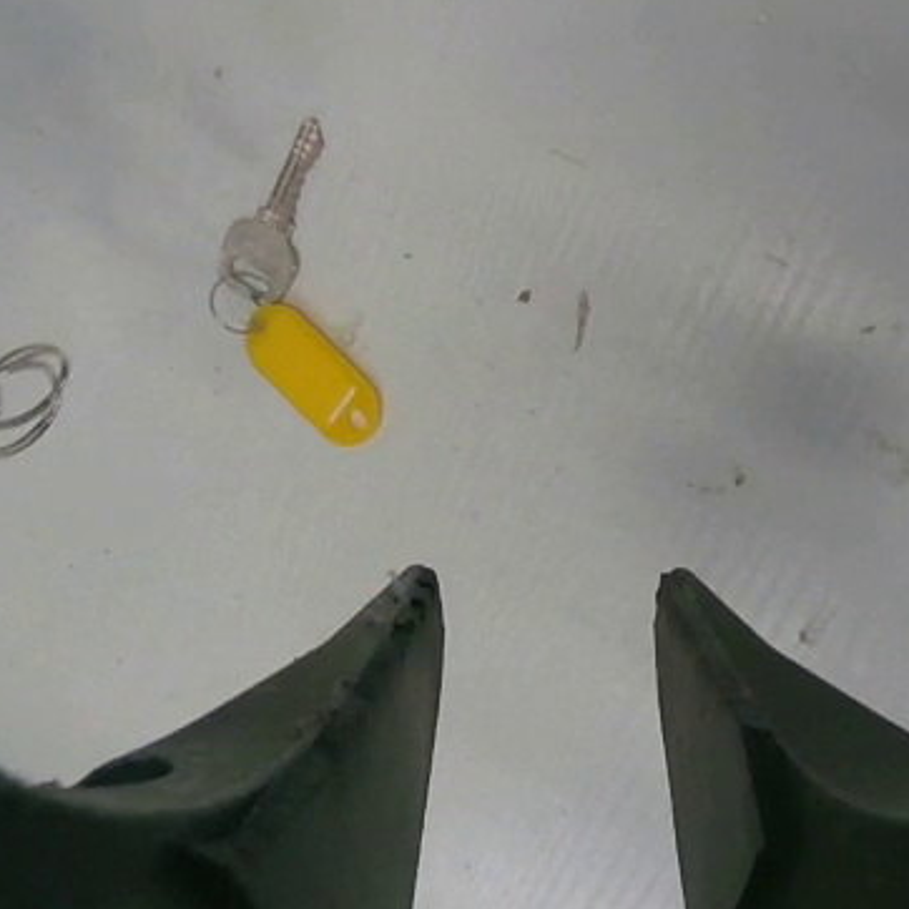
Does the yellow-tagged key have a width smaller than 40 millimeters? Yes
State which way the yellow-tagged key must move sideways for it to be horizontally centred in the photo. right
